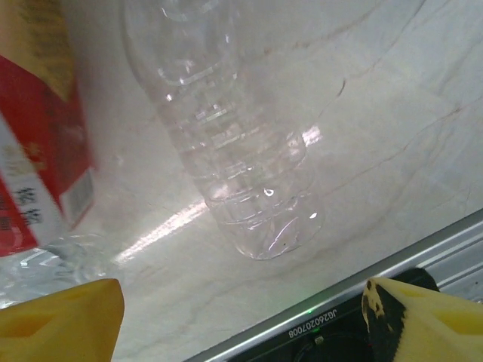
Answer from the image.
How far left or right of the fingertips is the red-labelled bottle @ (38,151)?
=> That's 0.077 meters left.
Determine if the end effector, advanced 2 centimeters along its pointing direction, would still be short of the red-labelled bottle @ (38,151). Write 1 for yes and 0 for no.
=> 1
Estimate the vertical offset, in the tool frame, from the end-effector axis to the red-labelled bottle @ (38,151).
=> You'd move 0.034 meters up.
